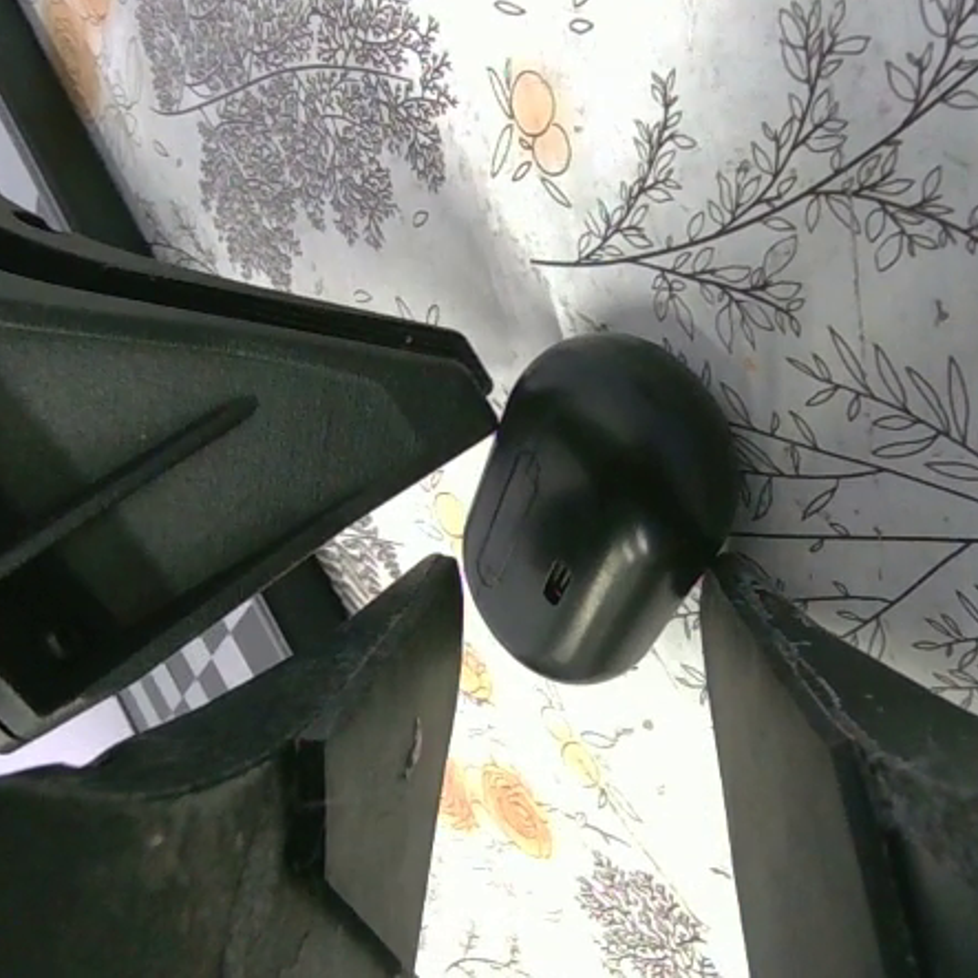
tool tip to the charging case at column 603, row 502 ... 2.5 cm
